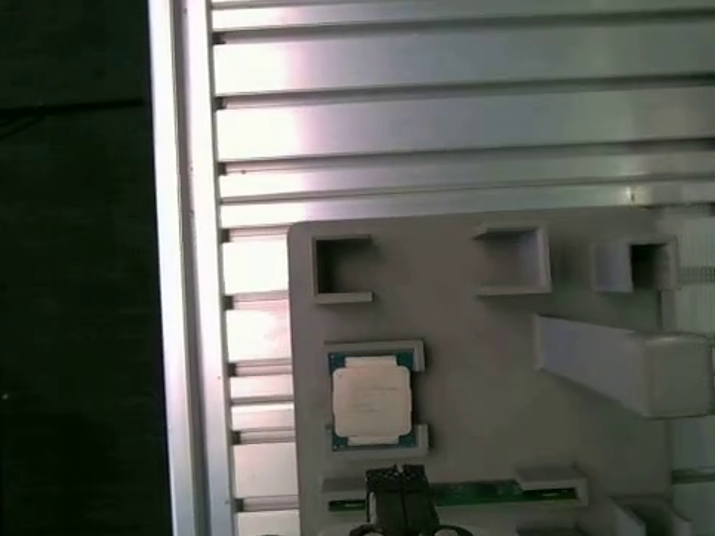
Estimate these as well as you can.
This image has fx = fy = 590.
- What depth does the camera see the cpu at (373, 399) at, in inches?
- 12.9 inches
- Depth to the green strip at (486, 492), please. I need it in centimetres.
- 32.6 centimetres
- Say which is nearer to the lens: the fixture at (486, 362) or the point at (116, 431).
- The fixture at (486, 362)
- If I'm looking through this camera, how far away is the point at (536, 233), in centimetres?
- 31.0 centimetres
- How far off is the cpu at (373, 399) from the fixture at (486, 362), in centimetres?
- 7.0 centimetres
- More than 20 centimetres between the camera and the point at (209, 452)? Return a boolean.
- True
